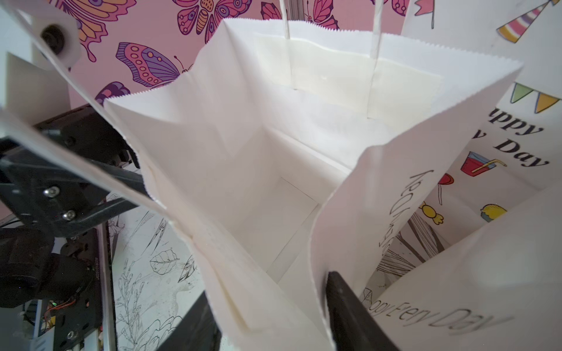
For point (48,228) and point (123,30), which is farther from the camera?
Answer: point (123,30)
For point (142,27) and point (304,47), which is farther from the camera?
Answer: point (142,27)
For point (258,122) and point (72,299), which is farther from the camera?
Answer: point (72,299)
